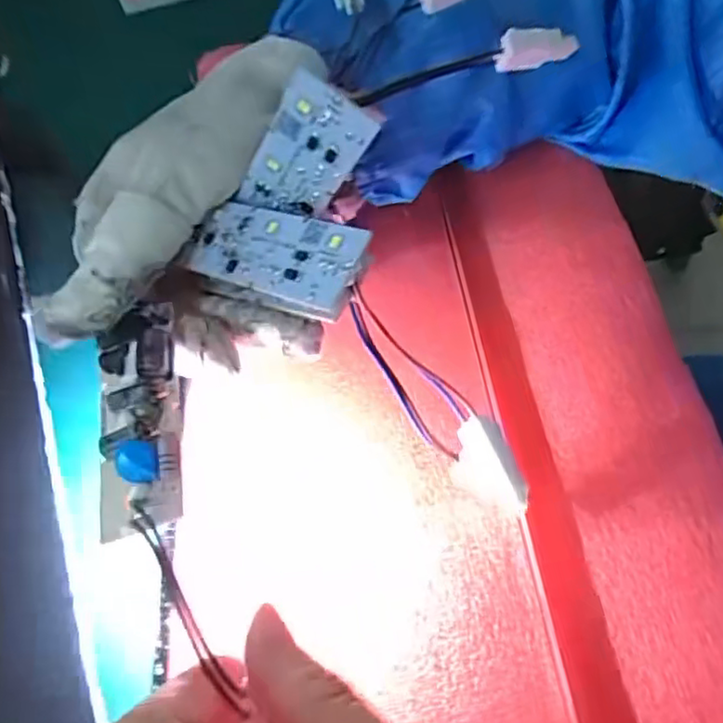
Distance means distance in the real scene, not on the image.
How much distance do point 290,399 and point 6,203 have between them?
174mm

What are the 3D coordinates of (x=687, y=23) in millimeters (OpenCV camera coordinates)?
(136, -141, 266)

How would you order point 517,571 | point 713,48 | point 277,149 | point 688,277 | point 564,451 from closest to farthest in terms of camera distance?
point 277,149 < point 517,571 < point 564,451 < point 713,48 < point 688,277

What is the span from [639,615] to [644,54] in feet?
0.753

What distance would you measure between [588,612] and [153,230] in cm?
17.1

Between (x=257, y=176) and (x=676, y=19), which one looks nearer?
(x=257, y=176)

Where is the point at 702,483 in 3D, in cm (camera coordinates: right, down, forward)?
(11.4, 4.1, 21.8)

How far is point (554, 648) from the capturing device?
0.194 metres

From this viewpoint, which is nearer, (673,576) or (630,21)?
(673,576)

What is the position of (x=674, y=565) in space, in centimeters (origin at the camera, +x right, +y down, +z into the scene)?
(9.7, 6.3, 20.4)

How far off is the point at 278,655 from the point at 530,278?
7.40 inches

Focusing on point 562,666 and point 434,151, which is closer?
point 562,666

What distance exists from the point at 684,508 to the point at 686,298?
3.695ft

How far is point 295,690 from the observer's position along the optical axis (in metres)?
0.132

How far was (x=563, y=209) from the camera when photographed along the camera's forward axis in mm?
297

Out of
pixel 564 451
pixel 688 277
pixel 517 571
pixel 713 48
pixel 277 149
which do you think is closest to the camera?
pixel 277 149

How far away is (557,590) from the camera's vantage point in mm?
203

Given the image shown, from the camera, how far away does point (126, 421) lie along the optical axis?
0.174 meters

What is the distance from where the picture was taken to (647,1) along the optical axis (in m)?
0.275

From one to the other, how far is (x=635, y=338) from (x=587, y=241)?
54mm

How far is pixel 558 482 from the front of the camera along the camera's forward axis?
8.81 inches

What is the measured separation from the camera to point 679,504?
215 mm

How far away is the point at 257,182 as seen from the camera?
196 millimetres
